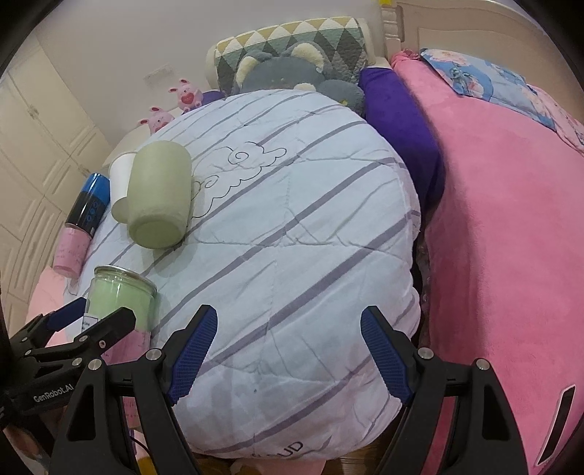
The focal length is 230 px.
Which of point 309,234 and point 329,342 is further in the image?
point 309,234

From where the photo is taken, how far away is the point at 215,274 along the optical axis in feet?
0.594

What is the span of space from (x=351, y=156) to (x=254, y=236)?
0.126 meters

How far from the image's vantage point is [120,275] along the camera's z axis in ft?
0.483

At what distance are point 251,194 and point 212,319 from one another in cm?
13.9

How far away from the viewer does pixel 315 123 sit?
0.248 m

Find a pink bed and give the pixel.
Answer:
(511, 219)

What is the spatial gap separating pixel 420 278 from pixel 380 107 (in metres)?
0.498

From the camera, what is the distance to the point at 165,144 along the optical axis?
0.203 m

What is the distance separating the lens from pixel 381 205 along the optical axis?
0.174 metres

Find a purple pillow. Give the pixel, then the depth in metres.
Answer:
(402,121), 0.433 metres

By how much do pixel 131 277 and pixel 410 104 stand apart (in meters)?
0.707

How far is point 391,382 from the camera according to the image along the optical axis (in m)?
0.071

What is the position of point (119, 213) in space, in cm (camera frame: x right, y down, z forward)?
(-21.7, -4.7, 22.9)

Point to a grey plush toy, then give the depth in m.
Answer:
(292, 77), 0.643 m

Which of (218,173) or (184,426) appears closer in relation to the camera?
(184,426)

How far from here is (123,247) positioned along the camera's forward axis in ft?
0.790

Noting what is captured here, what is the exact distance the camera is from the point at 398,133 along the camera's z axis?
42.6 cm

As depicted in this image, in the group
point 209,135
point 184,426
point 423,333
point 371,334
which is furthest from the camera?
point 423,333

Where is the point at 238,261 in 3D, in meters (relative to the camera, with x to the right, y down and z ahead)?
(-0.040, 0.009, 0.182)
